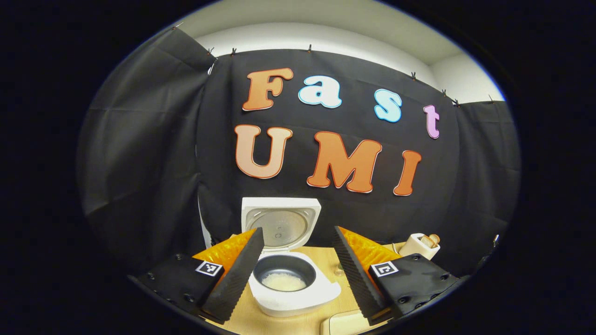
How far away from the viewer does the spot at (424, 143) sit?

Maybe 69.1cm.

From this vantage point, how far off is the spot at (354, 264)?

That's 7.7cm.

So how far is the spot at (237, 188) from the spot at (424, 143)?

Around 122.6cm, point to point.

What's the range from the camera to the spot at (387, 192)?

Its depth is about 74.7cm.

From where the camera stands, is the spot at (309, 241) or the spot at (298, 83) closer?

The spot at (298, 83) is closer.

